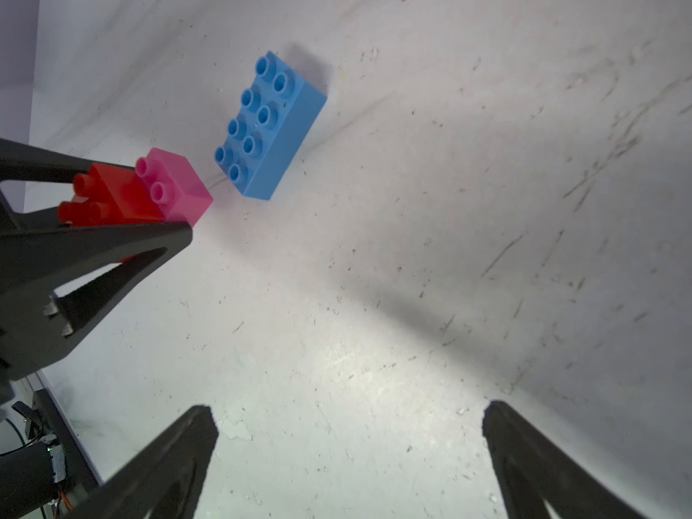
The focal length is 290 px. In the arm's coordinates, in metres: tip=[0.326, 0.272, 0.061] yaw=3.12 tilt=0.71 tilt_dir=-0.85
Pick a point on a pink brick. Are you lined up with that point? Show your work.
Pink brick: at (166, 174)
Spot straight below the gripper: (396, 375)
Error right in the image ~ -0.094 m
Error up in the image ~ 0.087 m
Image right, in the arm's axes = (cos(yaw), sin(yaw)) = (cos(3.12), sin(3.12)) = (-1.000, 0.022)
Image up, in the arm's axes = (-sin(yaw), cos(yaw)) = (-0.022, -1.000)
Move = error right * image right + error up * image up = -0.094 * (-1.000, 0.022) + 0.087 * (-0.022, -1.000) = (0.092, -0.089) m
Goal = tip + move = (0.326, 0.272) + (0.092, -0.089) = (0.418, 0.183) m
Length of the move = sqrt(0.092**2 + (-0.089)**2) = 0.128 m
Lined up (within 0.02 m)? 0.128 >= 0.02, so no
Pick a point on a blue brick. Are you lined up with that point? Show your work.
Blue brick: at (282, 103)
Spot straight below the gripper: (396, 375)
Error right in the image ~ -0.049 m
Error up in the image ~ 0.120 m
Image right, in the arm's axes = (cos(yaw), sin(yaw)) = (cos(3.12), sin(3.12)) = (-1.000, 0.022)
Image up, in the arm's axes = (-sin(yaw), cos(yaw)) = (-0.022, -1.000)
Move = error right * image right + error up * image up = -0.049 * (-1.000, 0.022) + 0.120 * (-0.022, -1.000) = (0.046, -0.121) m
Goal = tip + move = (0.326, 0.272) + (0.046, -0.121) = (0.372, 0.151) m
Length of the move = sqrt(0.046**2 + (-0.121)**2) = 0.129 m
Lined up (within 0.02 m)? 0.129 >= 0.02, so no
